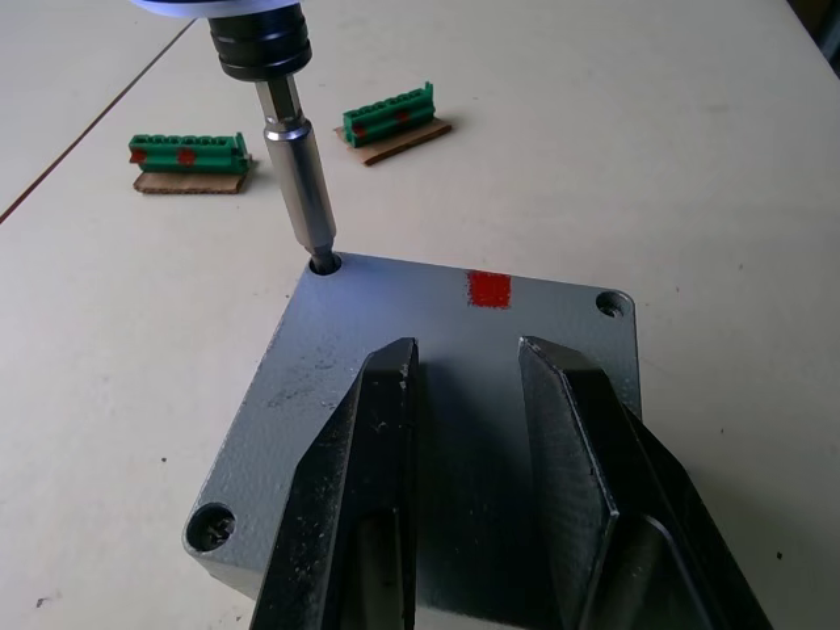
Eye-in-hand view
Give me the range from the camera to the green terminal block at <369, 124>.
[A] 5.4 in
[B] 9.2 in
B
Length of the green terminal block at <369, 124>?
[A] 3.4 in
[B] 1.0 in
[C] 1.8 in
C
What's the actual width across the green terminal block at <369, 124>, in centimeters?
1.6 cm.
